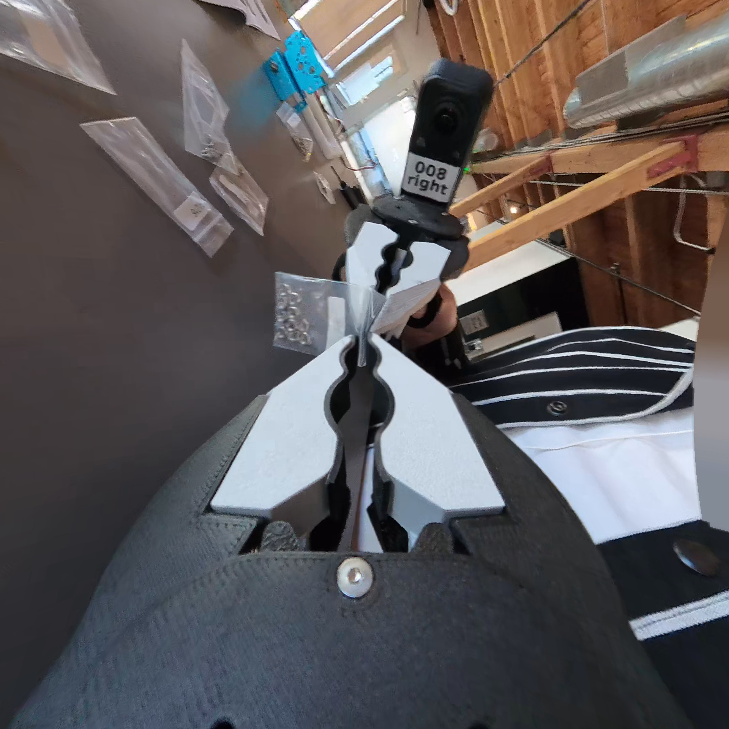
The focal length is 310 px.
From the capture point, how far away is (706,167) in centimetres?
196.9

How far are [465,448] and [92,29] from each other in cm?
24.2

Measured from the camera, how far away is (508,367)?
0.29 m

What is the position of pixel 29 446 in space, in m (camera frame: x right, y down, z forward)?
(-0.080, 0.020, 0.073)

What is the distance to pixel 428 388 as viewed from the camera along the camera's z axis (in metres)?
0.10

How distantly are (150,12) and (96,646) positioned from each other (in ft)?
1.03

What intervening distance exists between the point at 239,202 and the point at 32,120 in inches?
4.15

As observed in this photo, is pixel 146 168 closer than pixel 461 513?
No

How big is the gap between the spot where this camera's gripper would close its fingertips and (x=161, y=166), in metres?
0.13

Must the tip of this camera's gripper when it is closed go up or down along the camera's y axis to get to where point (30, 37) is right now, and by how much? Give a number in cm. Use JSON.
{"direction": "up", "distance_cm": 10.3}

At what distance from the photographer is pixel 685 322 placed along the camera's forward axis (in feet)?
9.09

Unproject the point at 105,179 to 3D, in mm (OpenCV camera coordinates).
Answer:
(-101, -72, 119)

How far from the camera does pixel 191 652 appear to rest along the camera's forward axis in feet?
0.14

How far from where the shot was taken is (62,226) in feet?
0.32

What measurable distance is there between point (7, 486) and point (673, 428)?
0.30m

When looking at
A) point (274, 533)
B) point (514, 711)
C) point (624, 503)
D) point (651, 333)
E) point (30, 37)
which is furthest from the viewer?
point (651, 333)

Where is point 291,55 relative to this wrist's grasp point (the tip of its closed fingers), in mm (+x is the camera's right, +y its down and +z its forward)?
(-89, -363, 220)

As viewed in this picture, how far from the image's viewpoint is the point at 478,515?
0.06 metres

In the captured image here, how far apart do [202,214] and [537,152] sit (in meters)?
5.76

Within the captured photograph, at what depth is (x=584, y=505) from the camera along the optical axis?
0.17 m

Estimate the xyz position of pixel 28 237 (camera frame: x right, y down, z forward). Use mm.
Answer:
(-98, -37, 89)

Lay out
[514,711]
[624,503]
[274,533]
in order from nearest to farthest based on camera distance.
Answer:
1. [514,711]
2. [274,533]
3. [624,503]

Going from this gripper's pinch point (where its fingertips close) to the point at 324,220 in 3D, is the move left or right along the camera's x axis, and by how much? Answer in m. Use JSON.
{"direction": "left", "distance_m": 0.047}

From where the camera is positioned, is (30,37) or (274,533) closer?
(274,533)

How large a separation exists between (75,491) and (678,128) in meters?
3.60

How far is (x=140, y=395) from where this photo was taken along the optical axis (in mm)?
101

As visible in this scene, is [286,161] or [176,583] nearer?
[176,583]
